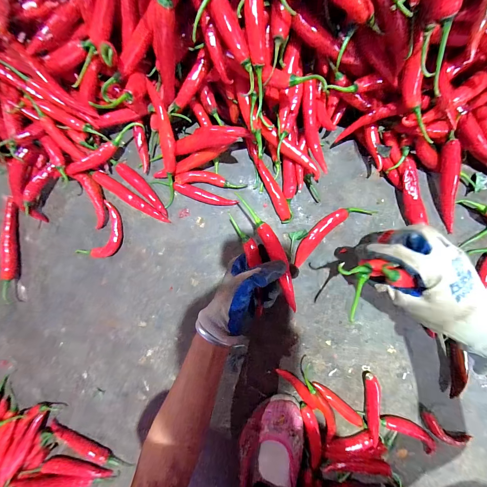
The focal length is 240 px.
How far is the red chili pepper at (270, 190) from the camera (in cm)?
36.1
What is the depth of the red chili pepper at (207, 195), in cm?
37.2
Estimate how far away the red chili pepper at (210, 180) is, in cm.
36.5
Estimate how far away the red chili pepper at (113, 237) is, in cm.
39.5
